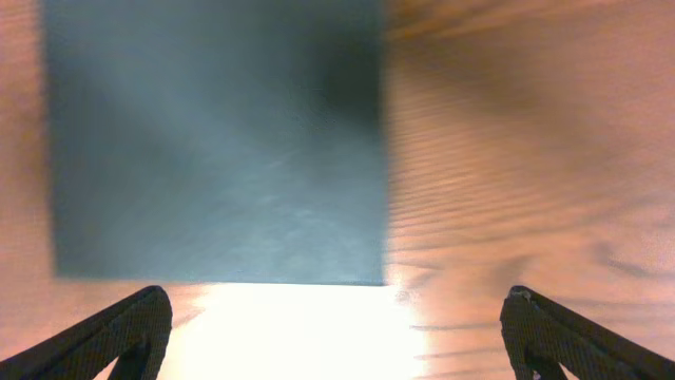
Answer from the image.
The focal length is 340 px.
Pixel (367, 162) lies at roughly 272 mm from the camera.
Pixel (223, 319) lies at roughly 286 mm from the camera.
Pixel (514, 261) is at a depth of 270 mm.
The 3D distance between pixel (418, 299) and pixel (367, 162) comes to 118 mm.
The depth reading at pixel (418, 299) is 276 mm.
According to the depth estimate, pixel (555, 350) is 72 mm from the camera.
